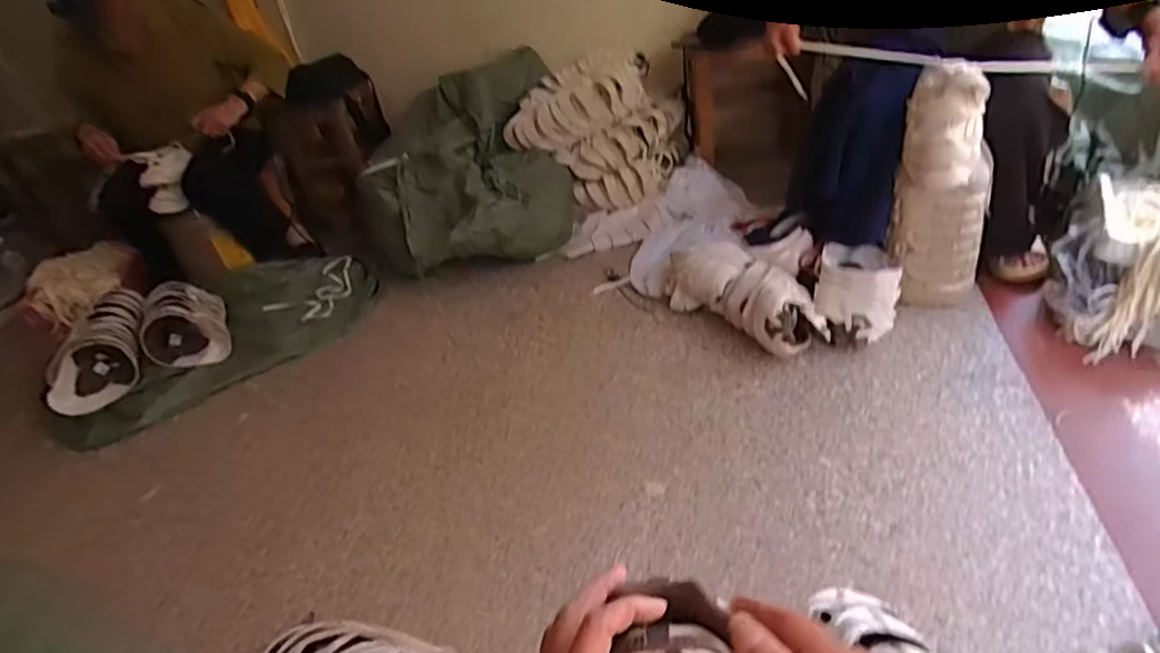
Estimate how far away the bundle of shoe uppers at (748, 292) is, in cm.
136.0
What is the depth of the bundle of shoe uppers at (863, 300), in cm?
132.4
